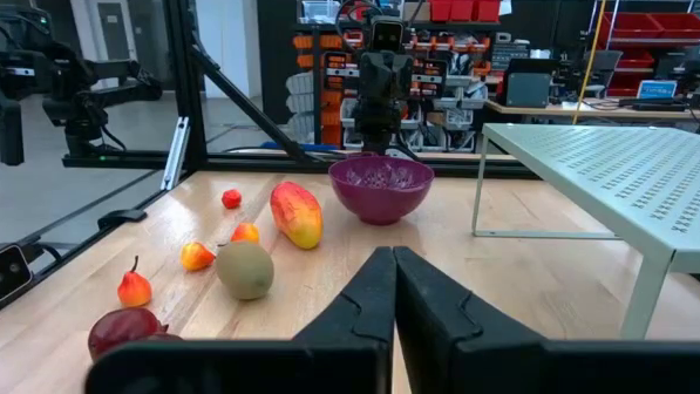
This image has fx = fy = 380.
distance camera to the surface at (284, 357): 4 centimetres
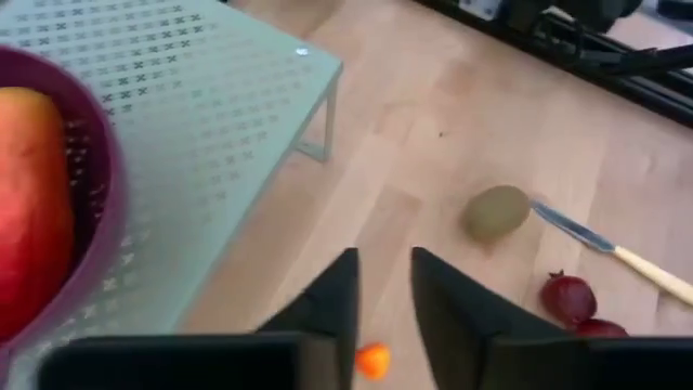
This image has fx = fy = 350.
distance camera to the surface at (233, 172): 22 centimetres
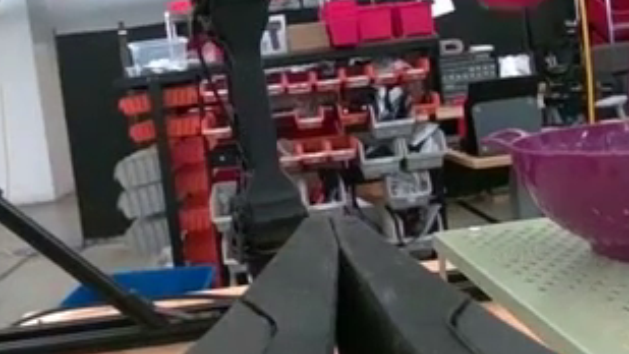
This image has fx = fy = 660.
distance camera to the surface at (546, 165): 38 centimetres
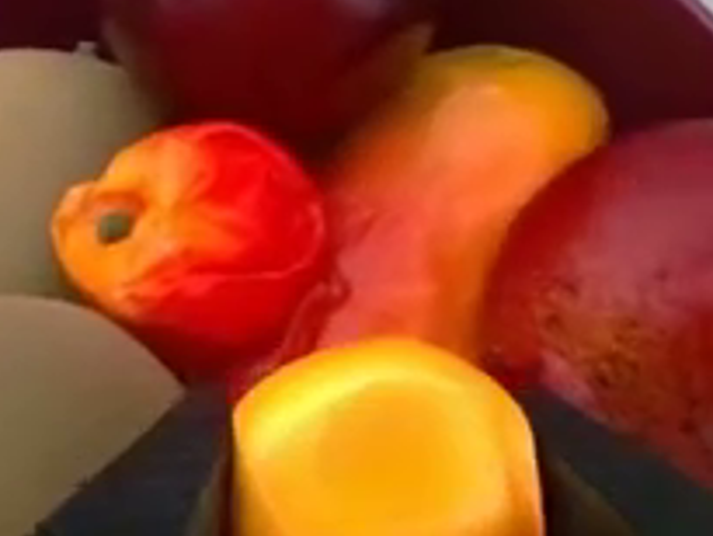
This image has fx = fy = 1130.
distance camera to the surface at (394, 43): 14 centimetres
